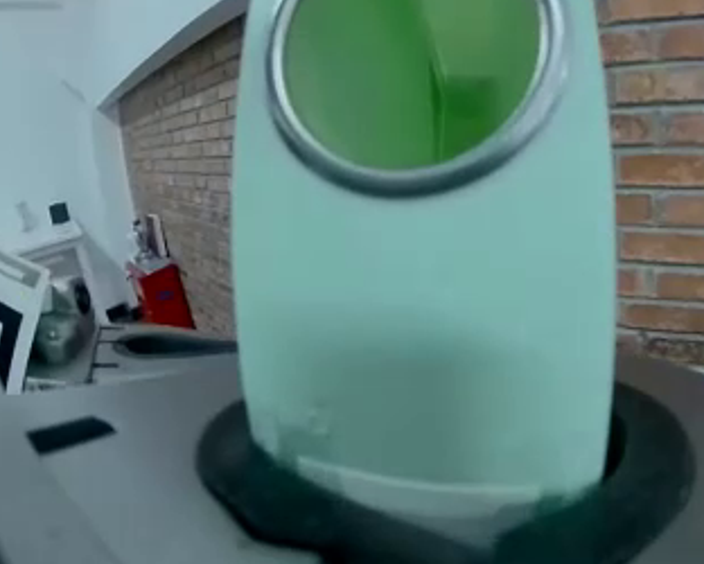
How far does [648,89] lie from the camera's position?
0.908ft

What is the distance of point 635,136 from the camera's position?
31.8 centimetres

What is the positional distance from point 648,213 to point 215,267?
1.42 m

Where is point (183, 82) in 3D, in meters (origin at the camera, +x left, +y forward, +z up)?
(0.667, 1.126, 0.674)

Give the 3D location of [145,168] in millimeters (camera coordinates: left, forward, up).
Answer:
(1133, 1745, 526)

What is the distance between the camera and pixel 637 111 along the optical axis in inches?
11.86

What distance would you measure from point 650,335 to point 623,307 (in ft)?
0.22

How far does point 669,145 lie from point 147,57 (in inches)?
56.72

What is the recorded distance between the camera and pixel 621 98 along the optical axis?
1.006ft

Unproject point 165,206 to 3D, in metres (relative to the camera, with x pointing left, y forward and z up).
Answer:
(0.917, 1.649, 0.314)

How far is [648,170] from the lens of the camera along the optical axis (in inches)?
12.83

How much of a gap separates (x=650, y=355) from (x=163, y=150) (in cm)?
181.6

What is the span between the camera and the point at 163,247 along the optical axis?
1818mm

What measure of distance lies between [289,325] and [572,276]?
0.05m

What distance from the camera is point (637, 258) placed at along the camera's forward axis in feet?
1.28

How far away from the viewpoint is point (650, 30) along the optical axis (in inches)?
9.33

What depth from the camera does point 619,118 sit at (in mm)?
322

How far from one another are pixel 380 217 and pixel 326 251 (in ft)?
0.04
